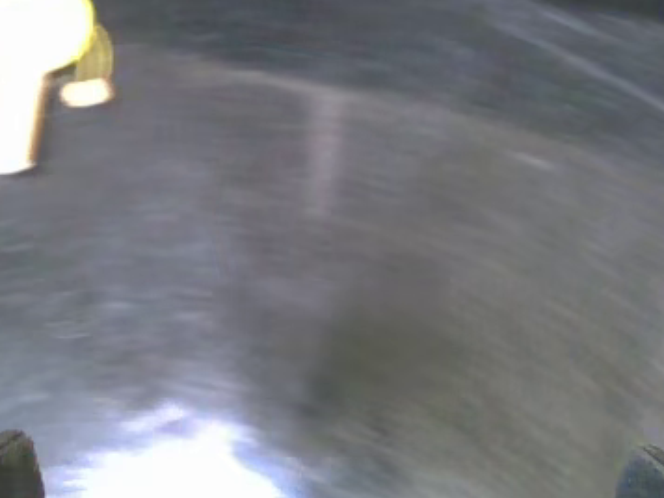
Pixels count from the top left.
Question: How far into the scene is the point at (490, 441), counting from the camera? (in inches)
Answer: About 10.7 in.

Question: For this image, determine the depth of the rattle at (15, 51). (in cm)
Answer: About 30.9 cm.

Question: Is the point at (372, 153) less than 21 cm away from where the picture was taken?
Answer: No.

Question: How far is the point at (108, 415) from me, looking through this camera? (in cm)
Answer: About 26.9 cm.

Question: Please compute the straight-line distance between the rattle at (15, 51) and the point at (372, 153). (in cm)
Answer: About 18.9 cm.

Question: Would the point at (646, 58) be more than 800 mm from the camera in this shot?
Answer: No.

